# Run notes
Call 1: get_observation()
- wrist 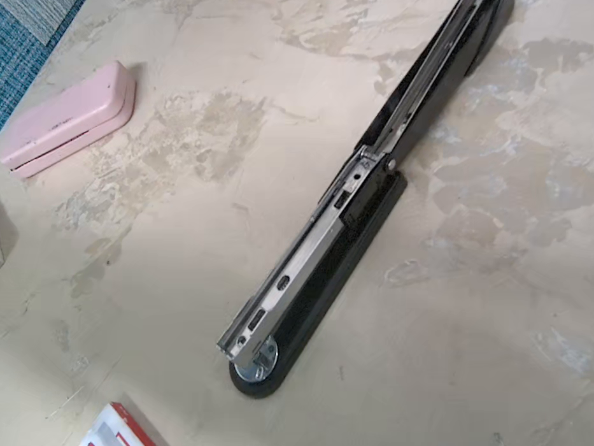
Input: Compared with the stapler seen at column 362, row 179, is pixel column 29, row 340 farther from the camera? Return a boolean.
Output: True
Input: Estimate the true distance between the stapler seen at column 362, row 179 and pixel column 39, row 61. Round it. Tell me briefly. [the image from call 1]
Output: That's roughly 63 cm.
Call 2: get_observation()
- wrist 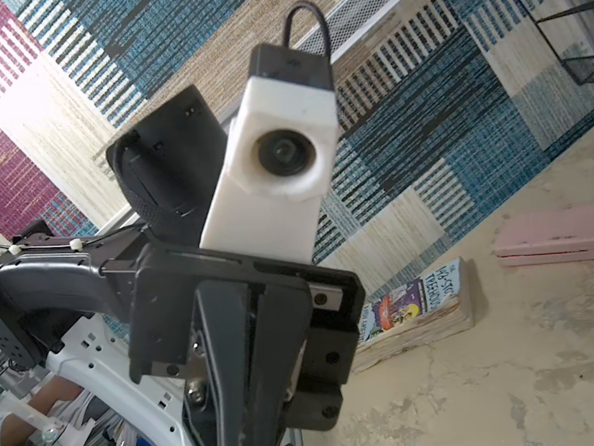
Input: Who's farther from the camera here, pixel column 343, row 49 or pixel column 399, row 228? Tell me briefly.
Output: Pixel column 399, row 228, I'd say.
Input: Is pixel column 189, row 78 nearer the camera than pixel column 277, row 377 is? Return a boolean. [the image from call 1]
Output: False
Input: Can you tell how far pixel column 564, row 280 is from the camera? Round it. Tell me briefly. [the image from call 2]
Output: It's 51 cm away.
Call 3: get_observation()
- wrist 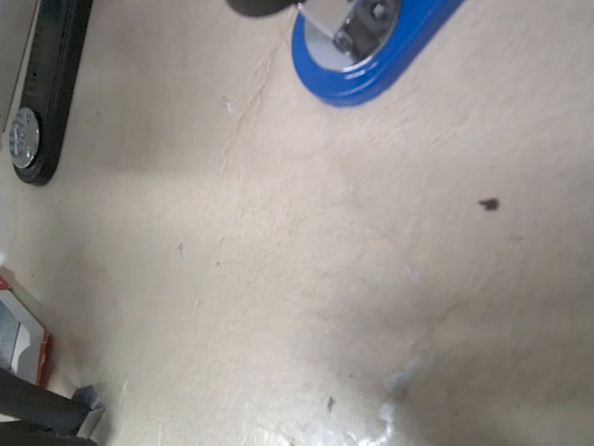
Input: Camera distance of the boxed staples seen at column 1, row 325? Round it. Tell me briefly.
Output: The depth is 22 cm.
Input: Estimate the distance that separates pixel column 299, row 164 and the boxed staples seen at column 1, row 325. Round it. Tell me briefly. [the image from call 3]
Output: About 19 cm, straight-line.
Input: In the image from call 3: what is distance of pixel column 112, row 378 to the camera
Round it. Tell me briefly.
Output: The camera is 18 cm from pixel column 112, row 378.
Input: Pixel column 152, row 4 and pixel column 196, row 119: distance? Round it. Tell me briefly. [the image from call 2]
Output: Close to 53 cm.
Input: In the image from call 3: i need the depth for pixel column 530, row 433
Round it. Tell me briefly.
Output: The depth is 10 cm.
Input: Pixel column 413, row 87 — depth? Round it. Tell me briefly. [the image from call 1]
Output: 26 cm, roughly.
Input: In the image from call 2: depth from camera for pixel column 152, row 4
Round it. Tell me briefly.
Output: Its depth is about 67 cm.
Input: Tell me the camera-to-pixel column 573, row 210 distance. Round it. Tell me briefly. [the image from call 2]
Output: The depth is 54 cm.
